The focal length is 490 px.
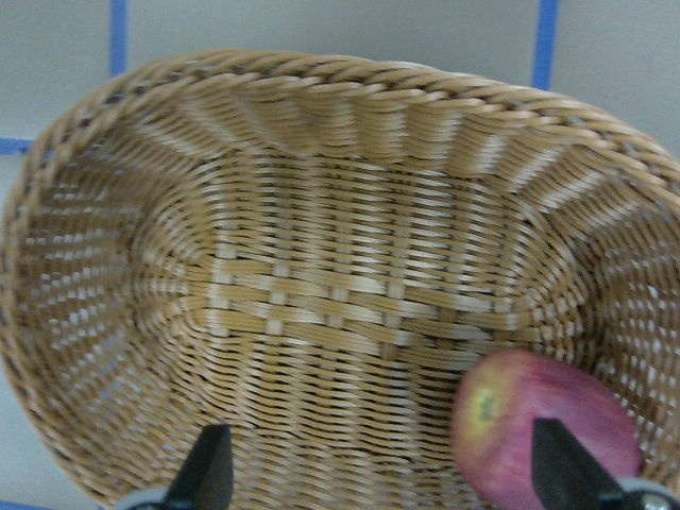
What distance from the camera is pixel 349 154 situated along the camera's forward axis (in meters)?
0.27

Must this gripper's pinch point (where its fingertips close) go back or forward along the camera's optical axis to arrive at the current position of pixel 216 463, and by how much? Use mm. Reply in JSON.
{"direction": "back", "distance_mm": 31}

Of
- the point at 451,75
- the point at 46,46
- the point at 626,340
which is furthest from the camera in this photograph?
the point at 46,46

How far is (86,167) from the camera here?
23.5 cm

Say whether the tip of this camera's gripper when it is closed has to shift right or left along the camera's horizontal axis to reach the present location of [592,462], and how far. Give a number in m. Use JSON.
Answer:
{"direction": "right", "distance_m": 0.048}

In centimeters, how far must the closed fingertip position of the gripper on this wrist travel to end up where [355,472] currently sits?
13.8

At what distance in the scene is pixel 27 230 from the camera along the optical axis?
230 millimetres

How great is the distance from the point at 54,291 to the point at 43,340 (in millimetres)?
25

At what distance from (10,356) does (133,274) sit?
0.07 m

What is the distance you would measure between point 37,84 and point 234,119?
13.4 centimetres

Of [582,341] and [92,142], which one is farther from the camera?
[582,341]

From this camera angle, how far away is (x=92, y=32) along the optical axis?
27.8cm

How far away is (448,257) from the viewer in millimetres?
272

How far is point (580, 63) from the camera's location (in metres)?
0.26

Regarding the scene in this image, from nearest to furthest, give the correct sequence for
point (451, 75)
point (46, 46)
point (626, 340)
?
point (451, 75) → point (626, 340) → point (46, 46)

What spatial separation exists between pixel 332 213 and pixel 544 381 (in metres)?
0.14

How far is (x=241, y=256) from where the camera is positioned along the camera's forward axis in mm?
284

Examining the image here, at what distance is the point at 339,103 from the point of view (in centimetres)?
22.2

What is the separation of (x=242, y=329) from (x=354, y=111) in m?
0.14

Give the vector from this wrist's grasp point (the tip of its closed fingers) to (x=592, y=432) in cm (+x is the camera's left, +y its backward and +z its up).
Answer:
(-9.2, -4.5, -1.7)

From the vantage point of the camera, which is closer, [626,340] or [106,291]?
[626,340]

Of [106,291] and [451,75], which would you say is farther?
[106,291]

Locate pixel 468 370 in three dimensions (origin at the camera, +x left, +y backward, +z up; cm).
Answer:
(-7.0, -27.6, -6.4)

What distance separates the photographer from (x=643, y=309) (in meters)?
0.25

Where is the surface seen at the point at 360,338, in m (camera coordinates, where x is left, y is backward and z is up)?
(-0.010, -0.279, -0.047)

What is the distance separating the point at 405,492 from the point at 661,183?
203mm

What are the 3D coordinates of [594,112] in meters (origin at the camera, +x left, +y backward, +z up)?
(-0.103, -0.202, 0.059)
